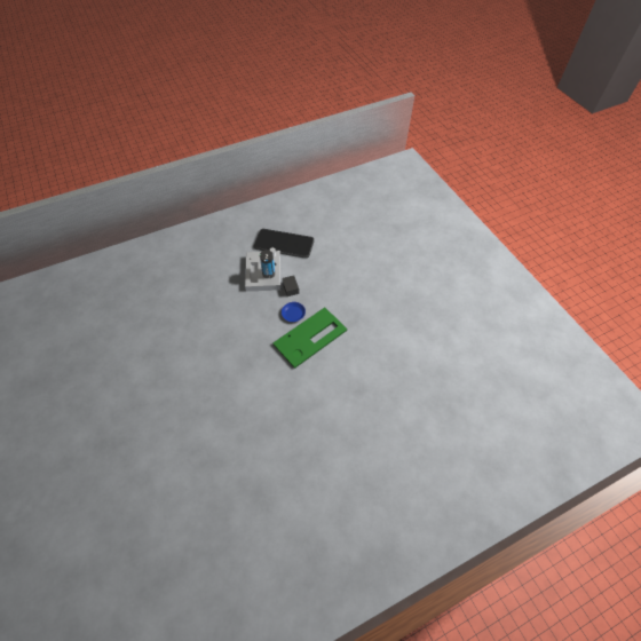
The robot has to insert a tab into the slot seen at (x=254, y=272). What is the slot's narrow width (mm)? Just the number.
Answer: 19
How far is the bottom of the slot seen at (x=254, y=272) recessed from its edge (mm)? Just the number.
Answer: 13
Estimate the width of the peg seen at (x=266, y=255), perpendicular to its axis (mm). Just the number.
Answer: 31
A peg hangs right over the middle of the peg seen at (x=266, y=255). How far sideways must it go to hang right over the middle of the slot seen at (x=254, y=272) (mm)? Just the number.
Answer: 35
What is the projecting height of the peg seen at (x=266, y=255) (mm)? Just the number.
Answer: 67
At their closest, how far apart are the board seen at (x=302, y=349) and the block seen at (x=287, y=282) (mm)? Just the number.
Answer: 70
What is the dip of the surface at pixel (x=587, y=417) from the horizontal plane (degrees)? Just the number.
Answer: 0
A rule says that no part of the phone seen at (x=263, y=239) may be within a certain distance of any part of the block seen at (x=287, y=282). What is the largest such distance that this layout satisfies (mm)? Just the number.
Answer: 72
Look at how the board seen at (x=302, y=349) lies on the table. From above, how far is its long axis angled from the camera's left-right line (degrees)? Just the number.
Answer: 40
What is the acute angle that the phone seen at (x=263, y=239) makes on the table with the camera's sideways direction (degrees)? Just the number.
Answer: 13
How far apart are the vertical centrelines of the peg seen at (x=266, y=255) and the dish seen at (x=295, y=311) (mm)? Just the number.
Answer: 118
